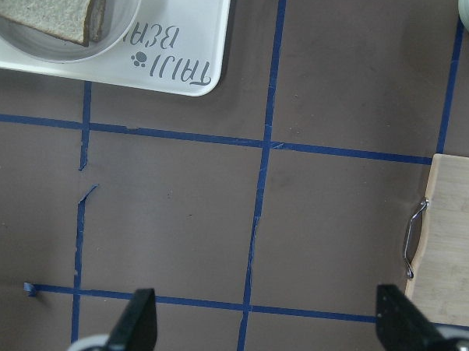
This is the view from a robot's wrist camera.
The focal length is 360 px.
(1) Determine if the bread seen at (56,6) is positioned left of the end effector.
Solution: Yes.
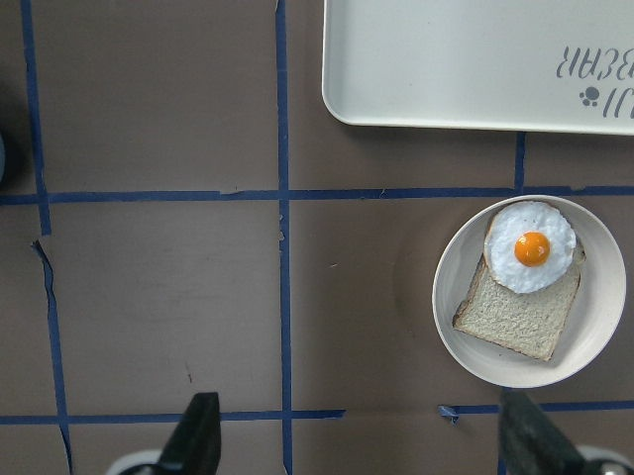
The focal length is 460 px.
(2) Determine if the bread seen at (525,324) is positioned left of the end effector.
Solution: No.
